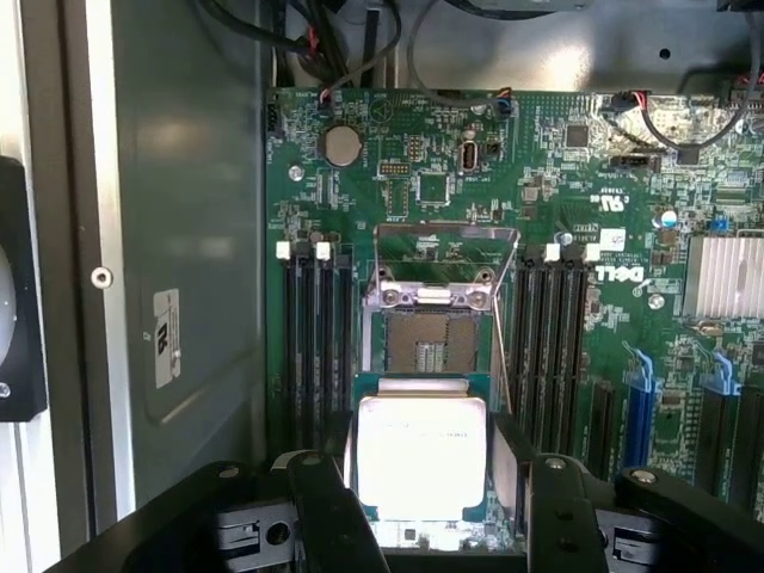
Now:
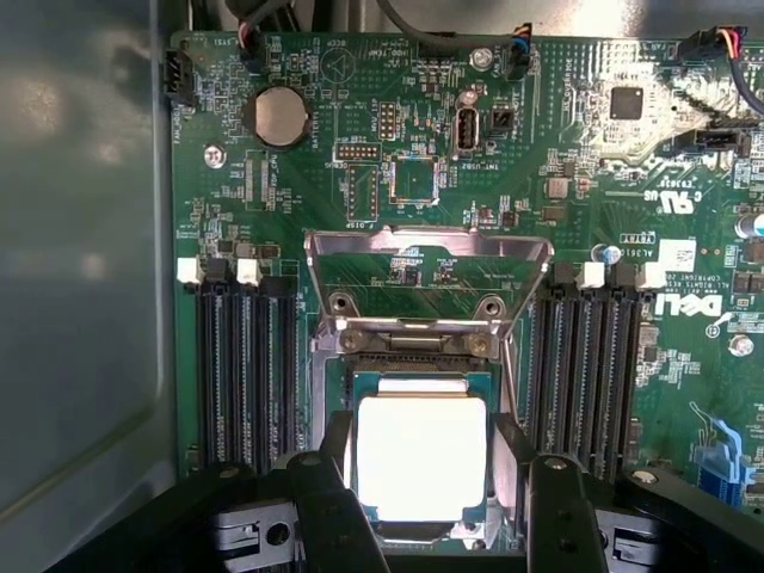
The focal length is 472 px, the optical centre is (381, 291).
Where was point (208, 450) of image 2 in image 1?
[290, 376]
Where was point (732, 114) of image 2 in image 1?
[649, 142]
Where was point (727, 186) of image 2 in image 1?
[646, 192]
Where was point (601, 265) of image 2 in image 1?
[557, 246]
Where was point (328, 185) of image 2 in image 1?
[374, 192]
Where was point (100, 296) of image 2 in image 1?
[235, 265]
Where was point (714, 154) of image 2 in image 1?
[637, 170]
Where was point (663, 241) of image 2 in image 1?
[603, 230]
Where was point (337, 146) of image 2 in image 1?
[380, 165]
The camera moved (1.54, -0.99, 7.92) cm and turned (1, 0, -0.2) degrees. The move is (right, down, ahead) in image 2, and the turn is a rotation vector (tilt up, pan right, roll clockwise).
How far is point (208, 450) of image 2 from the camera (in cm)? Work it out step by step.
In image 1: (290, 376)
Lens distortion: small
With the camera's turn undone = (290, 376) rotated by (-1, 0, 0.2) degrees = (289, 384)
Disparity in x = 289 - 208 = 81 px
Pixels from centre = 289 - 381 = -92 px
Depth = (focal length * move right - pixels from centre * move ahead) / disparity = (472 * 1.54 - (-92) * 7.92) / 81 = (726.88 - (-728.64)) / 81 = 1455.52 / 81 = 18.0 cm
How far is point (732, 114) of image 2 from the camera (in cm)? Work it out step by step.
In image 1: (649, 142)
Lens distortion: small
With the camera's turn undone = (649, 142) rotated by (-1, 0, 0.2) degrees = (648, 152)
Disparity in x = 648 - 732 = -84 px
Pixels from centre = 648 - 381 = 267 px
Depth = (focal length * move right - pixels from centre * move ahead) / disparity = (472 * 1.54 - 267 * 7.92) / (-84) = (726.88 - 2114.64) / (-84) = -1387.76 / (-84) = 16.5 cm
